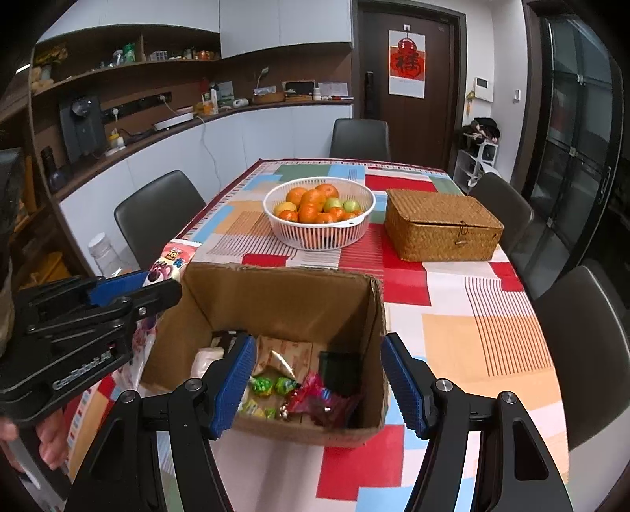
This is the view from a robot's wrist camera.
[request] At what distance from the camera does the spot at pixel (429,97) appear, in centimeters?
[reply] 160.9 centimeters
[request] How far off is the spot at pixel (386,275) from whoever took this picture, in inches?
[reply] 17.2 inches
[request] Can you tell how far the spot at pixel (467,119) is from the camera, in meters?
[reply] 1.514 meters
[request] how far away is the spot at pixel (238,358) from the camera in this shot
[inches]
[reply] 3.4 inches
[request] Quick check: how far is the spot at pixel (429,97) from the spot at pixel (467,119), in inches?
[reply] 15.7 inches
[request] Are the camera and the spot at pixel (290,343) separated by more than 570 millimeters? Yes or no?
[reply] No
